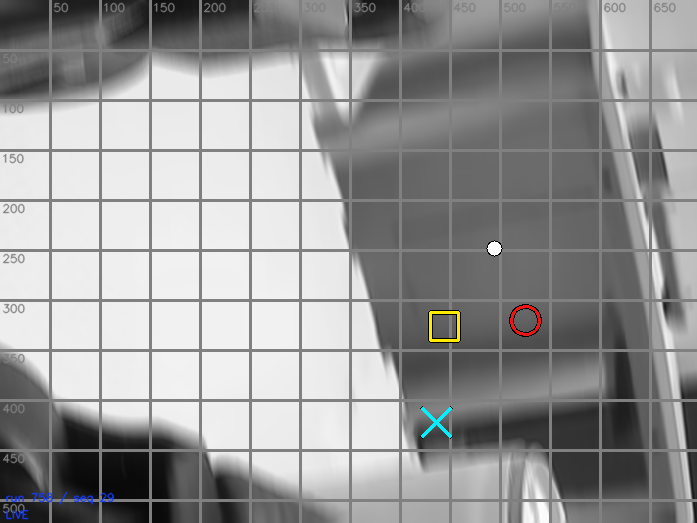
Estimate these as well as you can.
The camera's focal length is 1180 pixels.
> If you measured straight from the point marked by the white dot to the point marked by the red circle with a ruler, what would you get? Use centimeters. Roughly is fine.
15 cm or so.
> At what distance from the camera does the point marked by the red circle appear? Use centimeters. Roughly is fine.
Roughly 213 cm from the viewpoint.
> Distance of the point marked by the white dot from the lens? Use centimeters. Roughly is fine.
Estimated at 209 cm.
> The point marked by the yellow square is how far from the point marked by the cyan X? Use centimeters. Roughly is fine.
approx 20 cm
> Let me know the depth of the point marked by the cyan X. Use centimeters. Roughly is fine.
The point marked by the cyan X sits about 223 cm away.
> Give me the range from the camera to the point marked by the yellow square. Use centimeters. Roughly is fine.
I'd estimate 216 cm.
